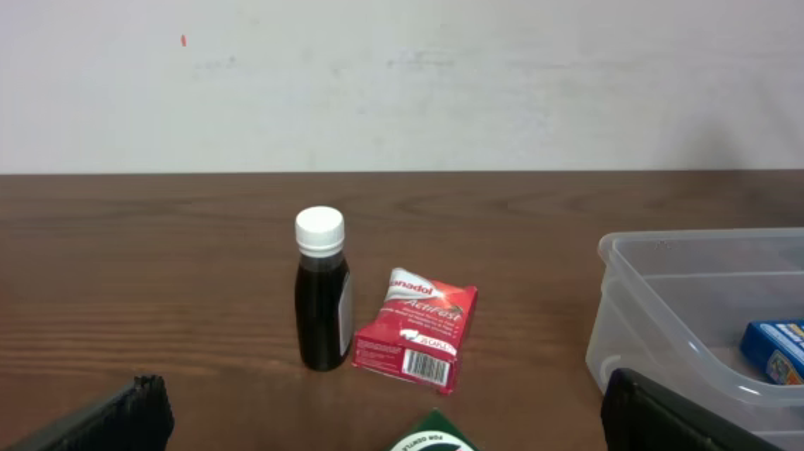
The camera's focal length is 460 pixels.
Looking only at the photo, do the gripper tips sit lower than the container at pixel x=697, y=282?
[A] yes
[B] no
A
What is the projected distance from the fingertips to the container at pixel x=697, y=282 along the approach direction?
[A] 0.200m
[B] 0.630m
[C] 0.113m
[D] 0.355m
A
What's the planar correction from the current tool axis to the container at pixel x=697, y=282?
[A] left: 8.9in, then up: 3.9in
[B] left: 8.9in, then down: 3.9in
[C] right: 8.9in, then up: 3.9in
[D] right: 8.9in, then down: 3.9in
D
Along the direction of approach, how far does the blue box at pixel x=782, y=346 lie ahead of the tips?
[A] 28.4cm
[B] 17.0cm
B
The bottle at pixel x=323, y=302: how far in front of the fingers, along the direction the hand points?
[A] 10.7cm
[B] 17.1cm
B
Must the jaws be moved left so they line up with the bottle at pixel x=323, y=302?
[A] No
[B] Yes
B
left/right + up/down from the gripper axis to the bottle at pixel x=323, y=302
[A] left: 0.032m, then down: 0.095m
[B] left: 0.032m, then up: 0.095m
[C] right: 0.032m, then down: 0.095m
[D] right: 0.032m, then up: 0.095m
A
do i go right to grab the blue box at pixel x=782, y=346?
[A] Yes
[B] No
A
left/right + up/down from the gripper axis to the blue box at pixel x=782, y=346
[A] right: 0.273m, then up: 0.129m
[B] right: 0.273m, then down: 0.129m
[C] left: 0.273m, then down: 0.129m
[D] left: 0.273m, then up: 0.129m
B
